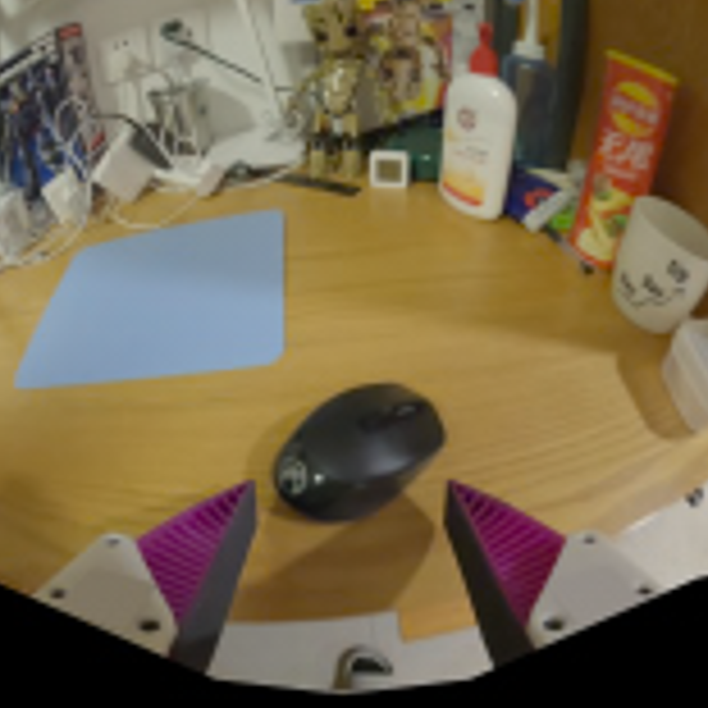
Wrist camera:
Comparing the spot at column 573, row 221 with the spot at column 614, row 66, the nearer to the camera is the spot at column 614, row 66.
The direct distance between the spot at column 203, row 303 and the spot at column 650, row 404 works out to 369 mm.
The picture puts the spot at column 203, row 303 at a depth of 319 mm.
Straight-line distance, the spot at column 573, row 221 to the spot at column 20, row 422: 548 mm.
From the look of it, the spot at column 568, row 417 is 238 mm from the camera.
The distance between the lens and the spot at column 20, row 422 is 243 mm.
